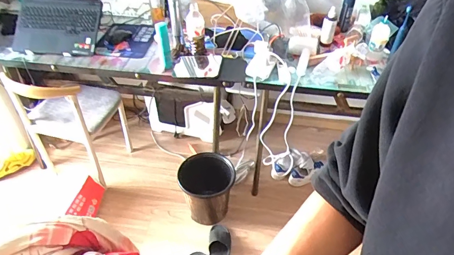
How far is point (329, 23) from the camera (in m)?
1.476
